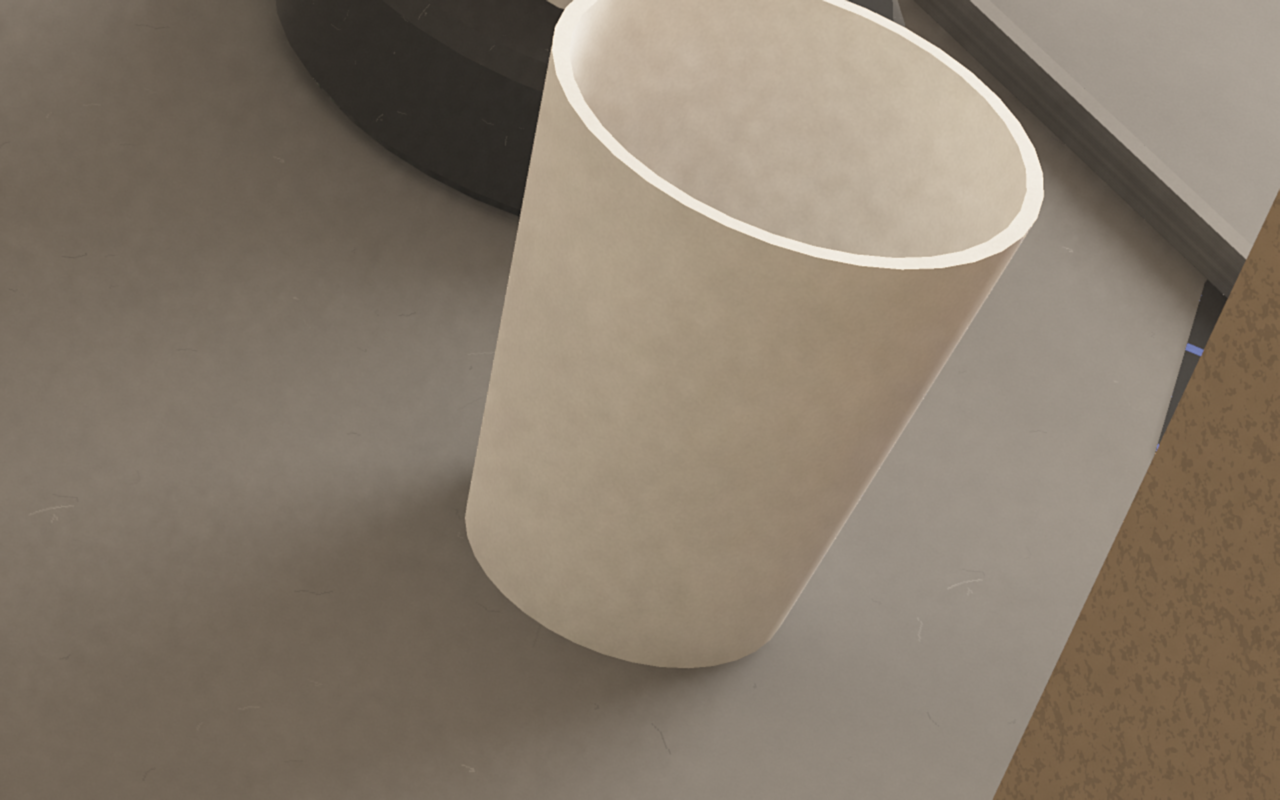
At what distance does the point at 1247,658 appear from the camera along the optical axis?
0.561m

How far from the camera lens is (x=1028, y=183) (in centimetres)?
73.9

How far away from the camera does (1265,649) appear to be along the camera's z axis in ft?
1.830

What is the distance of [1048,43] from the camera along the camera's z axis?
98.8 centimetres

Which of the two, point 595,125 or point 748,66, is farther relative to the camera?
point 748,66

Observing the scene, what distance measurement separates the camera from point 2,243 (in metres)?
0.807

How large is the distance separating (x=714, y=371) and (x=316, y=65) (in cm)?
18.8

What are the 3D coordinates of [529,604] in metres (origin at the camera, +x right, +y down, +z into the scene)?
(-0.019, 0.036, 0.765)

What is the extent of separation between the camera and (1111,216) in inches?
37.03

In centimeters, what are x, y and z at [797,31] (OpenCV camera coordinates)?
(2.8, -6.5, 77.1)

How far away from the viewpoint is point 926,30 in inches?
38.67

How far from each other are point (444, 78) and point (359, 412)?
0.284ft

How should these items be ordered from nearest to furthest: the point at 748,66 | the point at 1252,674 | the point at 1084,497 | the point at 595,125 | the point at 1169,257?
the point at 1252,674
the point at 595,125
the point at 748,66
the point at 1084,497
the point at 1169,257

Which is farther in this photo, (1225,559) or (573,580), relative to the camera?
(573,580)

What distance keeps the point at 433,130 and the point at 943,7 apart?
0.552 ft

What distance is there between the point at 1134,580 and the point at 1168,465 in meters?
0.018

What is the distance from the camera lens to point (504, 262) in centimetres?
85.4
